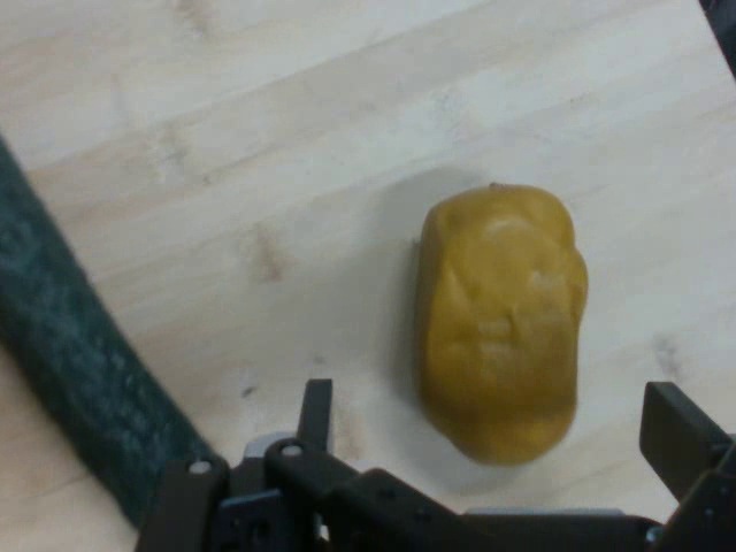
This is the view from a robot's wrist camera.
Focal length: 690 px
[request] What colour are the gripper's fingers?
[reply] Black
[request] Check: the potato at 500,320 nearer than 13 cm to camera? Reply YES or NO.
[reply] NO.
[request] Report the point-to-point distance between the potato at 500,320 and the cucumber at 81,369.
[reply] Approx. 13.6 cm.
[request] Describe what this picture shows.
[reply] A lumpy mustard-yellow object and a long dark green cucumber-like object lie on a pale wooden surface, with a black gripper at the bottom edge.
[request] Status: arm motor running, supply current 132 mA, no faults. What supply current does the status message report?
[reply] 132 mA
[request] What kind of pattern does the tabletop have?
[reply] Wood grain with darker marks
